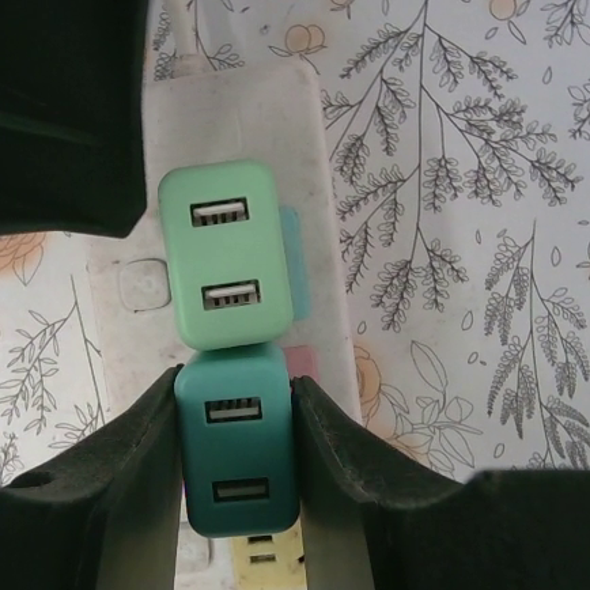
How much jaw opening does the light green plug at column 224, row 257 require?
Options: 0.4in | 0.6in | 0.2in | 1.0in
1.0in
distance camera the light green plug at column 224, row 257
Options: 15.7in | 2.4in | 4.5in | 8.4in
4.5in
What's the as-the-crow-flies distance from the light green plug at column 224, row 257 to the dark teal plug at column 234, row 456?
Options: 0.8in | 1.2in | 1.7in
1.7in
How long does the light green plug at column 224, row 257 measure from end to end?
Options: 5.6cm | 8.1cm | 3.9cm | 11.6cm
3.9cm
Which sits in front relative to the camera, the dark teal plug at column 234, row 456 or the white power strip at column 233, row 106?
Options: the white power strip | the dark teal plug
the dark teal plug
